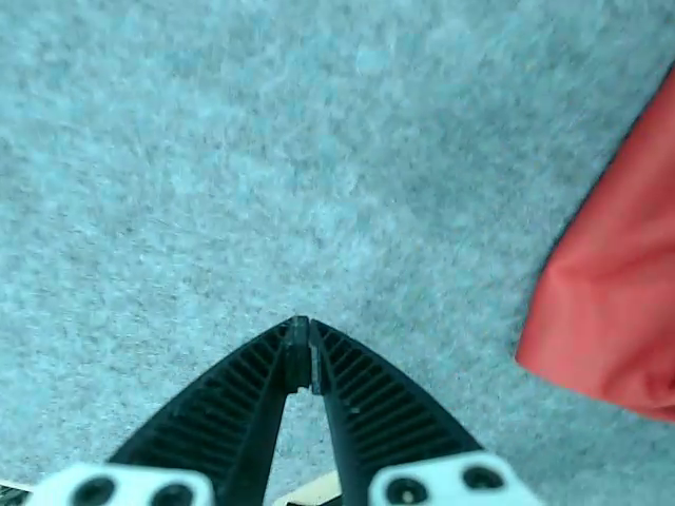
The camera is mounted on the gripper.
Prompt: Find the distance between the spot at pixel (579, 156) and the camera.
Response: roughly 16.7 centimetres

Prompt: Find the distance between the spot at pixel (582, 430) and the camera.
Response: roughly 23.2 centimetres

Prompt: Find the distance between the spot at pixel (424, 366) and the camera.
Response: roughly 21.1 centimetres

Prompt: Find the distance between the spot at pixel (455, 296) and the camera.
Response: roughly 19.4 centimetres

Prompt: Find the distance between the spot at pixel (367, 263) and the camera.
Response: roughly 18.5 centimetres

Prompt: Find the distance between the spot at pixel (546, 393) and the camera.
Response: roughly 22.0 centimetres

